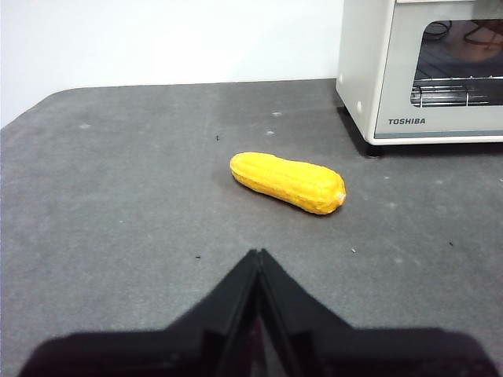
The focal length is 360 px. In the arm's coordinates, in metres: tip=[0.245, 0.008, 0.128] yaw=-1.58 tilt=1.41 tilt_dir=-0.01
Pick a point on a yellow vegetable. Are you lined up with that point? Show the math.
Yellow vegetable: pixel (288, 181)
Going straight down, the gripper lands: below the picture
Error right in the picture ~ 0.027 m
Error up in the picture ~ 0.208 m
Picture right, in the arm's axes = (cos(yaw), sin(yaw)) = (cos(-1.58), sin(-1.58)) = (-0.009, -1.000)
Picture up, in the arm's axes = (-sin(yaw), cos(yaw)) = (1.000, -0.009)
Move = error right * picture right + error up * picture up = 0.027 * (-0.009, -1.000) + 0.208 * (1.000, -0.009) = (0.208, -0.029) m
Goal = tip + move = (0.245, 0.008) + (0.208, -0.029) = (0.453, -0.021) m
Distance to move = sqrt(0.208**2 + (-0.029)**2) = 0.210 m
Lined up (within 0.02 m)? 0.210 >= 0.02, so no
